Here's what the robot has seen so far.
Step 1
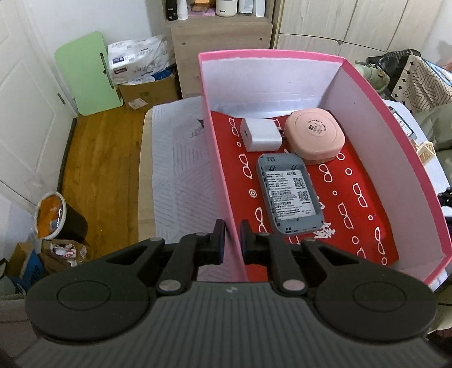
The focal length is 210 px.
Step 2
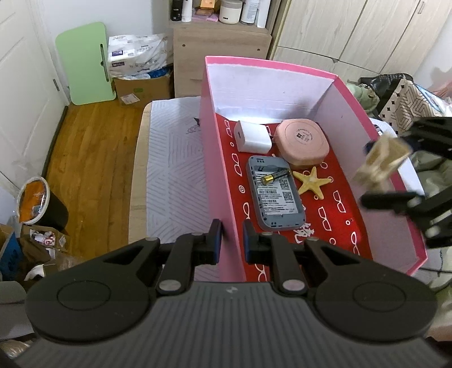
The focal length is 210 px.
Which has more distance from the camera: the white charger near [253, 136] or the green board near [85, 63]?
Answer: The green board
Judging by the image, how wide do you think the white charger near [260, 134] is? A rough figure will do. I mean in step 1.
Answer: 5 cm
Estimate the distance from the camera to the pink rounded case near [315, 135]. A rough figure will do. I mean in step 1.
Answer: 25 cm
